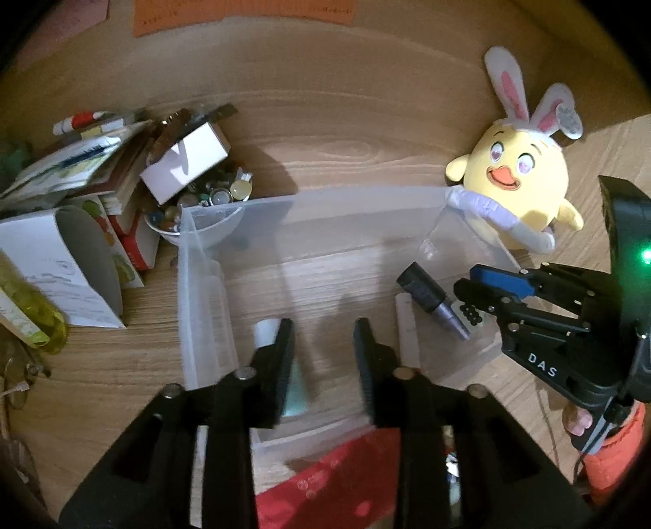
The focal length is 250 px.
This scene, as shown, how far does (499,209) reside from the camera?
0.23 meters

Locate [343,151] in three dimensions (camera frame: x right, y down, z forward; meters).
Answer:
(0.021, -0.134, 0.277)

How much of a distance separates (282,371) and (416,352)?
0.458 feet

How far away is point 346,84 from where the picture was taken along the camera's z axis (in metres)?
0.21

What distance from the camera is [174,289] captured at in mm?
199

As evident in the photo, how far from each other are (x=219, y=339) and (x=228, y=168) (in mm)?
155

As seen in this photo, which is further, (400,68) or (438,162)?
(438,162)

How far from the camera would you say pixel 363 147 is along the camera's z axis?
27.9 centimetres

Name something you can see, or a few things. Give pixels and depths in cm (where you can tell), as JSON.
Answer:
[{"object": "red packet", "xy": [334, 484]}, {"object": "clear plastic bin", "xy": [337, 203]}, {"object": "black cap", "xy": [427, 293], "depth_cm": 20.5}, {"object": "teal-and-white tube", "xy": [294, 386]}, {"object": "yellow chick plush", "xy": [520, 179], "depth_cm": 21.4}, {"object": "pale stick", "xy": [407, 333], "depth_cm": 19.2}]

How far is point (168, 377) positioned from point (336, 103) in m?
0.30

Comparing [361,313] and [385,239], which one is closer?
[361,313]

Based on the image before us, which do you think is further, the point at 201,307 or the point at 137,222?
the point at 137,222

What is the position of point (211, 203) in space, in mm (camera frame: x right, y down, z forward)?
(-95, -51, 190)

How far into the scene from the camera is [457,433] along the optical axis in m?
0.06

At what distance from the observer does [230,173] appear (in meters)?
0.21

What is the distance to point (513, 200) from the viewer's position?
225 millimetres

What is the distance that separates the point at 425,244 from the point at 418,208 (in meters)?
0.06

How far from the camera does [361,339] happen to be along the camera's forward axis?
96mm
